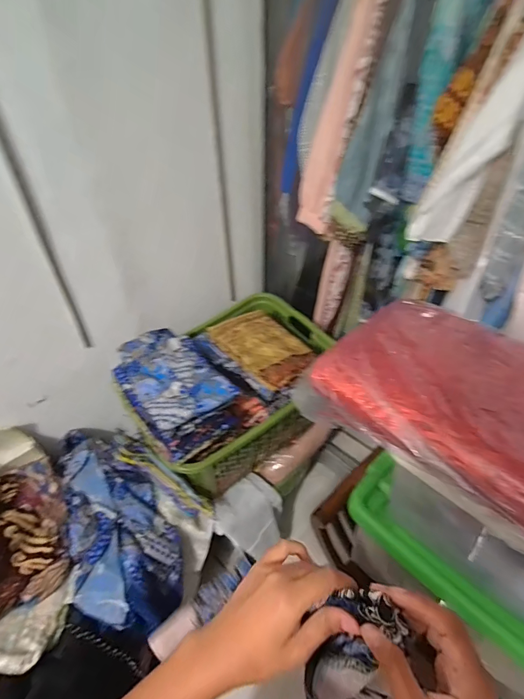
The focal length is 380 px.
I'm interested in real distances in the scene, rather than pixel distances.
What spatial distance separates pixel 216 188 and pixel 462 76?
0.608 meters

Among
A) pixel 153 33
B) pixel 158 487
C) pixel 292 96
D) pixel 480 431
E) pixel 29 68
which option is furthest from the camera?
pixel 158 487

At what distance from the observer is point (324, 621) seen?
0.932ft

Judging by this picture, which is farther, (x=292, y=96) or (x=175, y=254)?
(x=175, y=254)

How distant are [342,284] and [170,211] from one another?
0.521 meters

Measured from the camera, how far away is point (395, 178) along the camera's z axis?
2.821ft

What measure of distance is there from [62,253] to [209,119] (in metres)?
0.486

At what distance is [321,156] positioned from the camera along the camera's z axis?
3.005ft

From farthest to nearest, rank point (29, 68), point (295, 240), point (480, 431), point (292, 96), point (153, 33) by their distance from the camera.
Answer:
point (295, 240)
point (292, 96)
point (153, 33)
point (29, 68)
point (480, 431)

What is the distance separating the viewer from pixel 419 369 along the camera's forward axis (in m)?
0.632

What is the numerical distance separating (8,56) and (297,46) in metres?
0.596

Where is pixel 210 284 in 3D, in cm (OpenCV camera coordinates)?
(-16.2, -20.4, 118.5)

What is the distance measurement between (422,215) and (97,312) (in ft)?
2.652

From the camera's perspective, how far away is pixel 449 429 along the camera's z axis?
0.551 m

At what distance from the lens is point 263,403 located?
980 millimetres

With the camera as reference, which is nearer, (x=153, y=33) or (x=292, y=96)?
(x=153, y=33)

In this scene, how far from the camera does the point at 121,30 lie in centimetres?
69.3

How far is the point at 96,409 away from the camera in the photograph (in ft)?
3.427

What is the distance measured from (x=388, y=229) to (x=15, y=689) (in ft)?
4.064

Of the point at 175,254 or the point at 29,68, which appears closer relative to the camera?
the point at 29,68

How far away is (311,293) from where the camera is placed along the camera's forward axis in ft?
4.032

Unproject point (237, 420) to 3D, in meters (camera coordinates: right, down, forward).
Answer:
(-0.062, 0.179, 0.951)

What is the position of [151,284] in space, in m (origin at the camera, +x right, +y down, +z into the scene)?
(-0.306, -0.181, 1.040)
